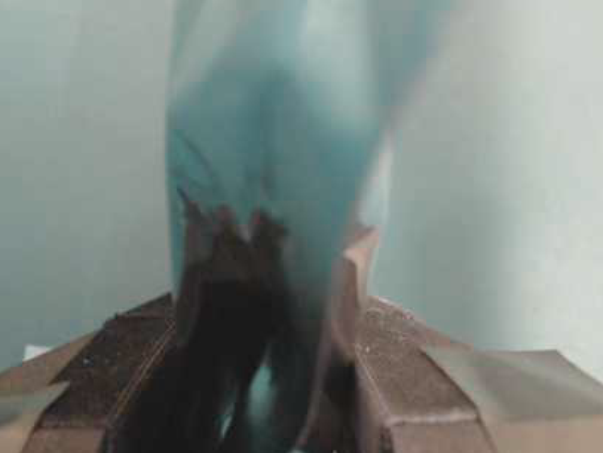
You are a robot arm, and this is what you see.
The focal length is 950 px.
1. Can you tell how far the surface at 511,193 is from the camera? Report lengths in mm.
237 mm
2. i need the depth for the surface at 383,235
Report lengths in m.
0.227 m
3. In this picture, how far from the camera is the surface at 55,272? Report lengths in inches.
8.5 in
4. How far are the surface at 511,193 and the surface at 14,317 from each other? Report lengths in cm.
12.3 cm
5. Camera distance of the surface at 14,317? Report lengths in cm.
20.9 cm
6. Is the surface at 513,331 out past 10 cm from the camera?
yes
